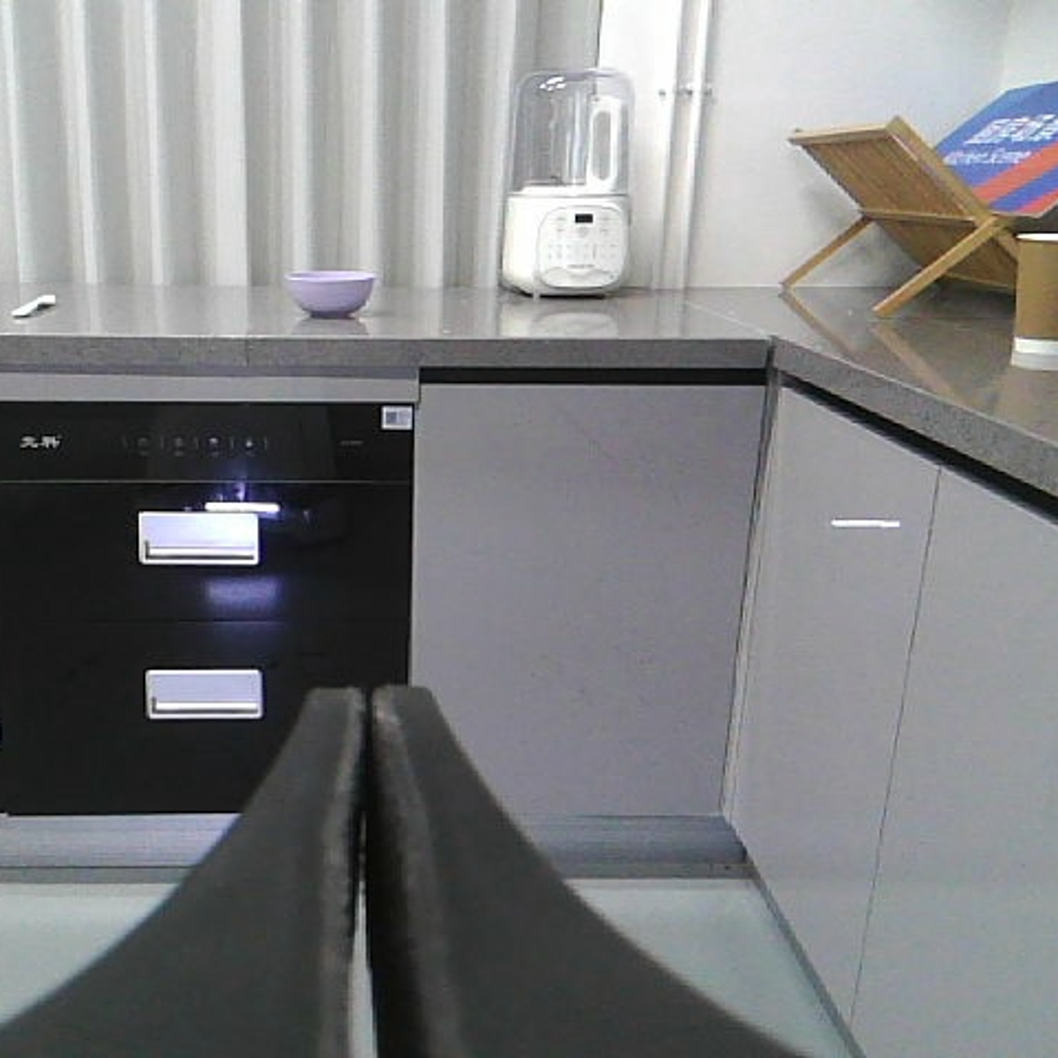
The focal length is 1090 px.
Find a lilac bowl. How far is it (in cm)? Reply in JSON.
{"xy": [336, 296], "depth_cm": 153.7}
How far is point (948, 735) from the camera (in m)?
1.003
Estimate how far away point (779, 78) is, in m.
1.897
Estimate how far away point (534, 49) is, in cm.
193.6
